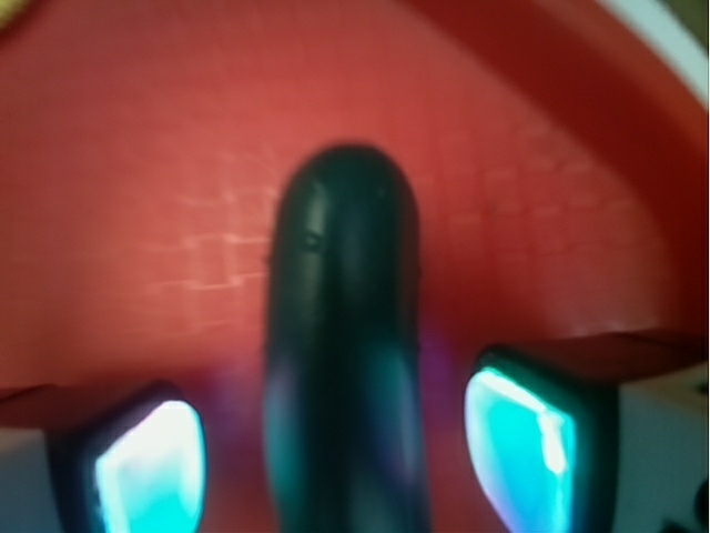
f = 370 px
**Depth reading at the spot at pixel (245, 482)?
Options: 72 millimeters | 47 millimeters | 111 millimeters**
72 millimeters

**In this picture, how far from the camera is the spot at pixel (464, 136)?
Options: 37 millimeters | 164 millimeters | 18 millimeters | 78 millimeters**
78 millimeters

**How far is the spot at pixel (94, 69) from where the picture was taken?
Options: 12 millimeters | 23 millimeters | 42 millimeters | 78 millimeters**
78 millimeters

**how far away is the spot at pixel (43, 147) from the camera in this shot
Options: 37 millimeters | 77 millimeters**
77 millimeters

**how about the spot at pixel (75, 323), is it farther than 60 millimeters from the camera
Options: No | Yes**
Yes

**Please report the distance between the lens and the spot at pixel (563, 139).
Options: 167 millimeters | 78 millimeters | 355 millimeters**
78 millimeters

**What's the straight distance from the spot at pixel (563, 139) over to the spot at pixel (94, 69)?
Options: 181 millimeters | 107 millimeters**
107 millimeters

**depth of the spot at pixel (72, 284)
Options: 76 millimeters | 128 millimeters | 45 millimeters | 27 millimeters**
76 millimeters

